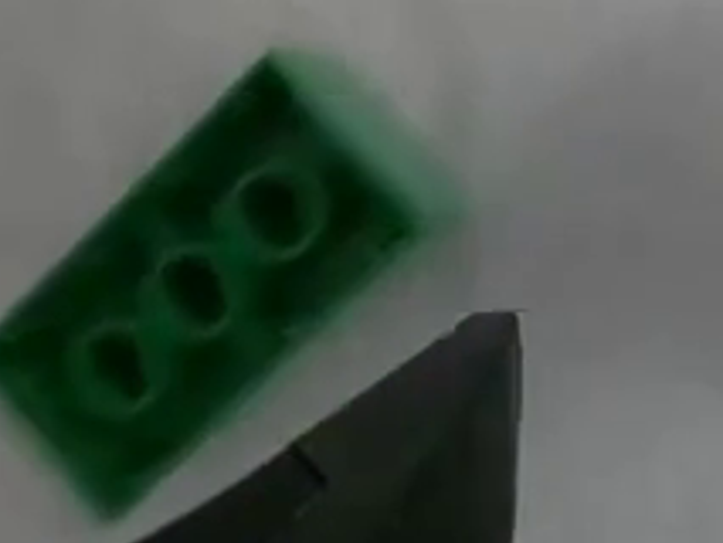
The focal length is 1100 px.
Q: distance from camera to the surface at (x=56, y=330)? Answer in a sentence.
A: The camera is 0.170 m from the surface at (x=56, y=330).
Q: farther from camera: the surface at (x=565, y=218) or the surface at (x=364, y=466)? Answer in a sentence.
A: The surface at (x=565, y=218) sits farther back.
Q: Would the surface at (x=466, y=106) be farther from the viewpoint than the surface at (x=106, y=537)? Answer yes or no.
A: No.
